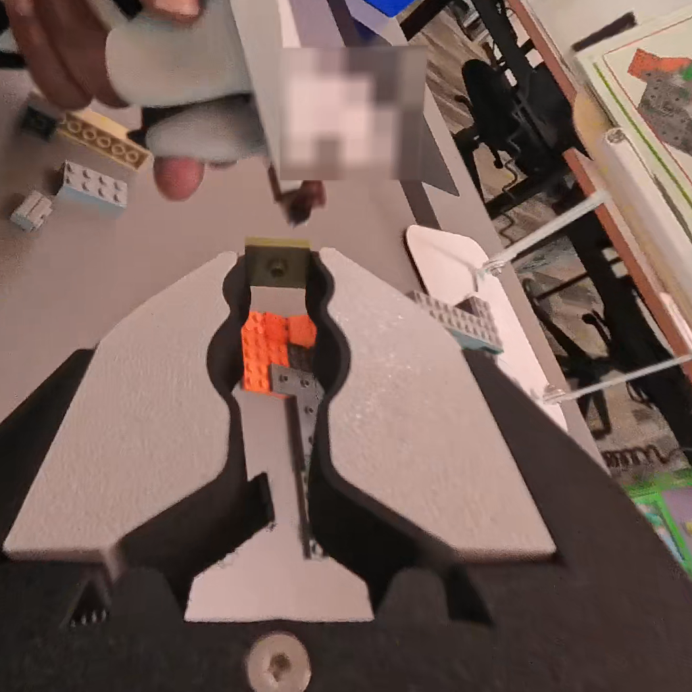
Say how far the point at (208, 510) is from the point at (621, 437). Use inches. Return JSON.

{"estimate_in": 129.7}

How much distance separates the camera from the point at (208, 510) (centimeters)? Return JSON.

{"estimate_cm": 7.0}

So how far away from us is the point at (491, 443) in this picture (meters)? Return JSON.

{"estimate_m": 0.082}

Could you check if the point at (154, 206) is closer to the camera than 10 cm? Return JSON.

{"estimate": false}

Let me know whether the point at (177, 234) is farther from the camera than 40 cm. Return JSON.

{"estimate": false}

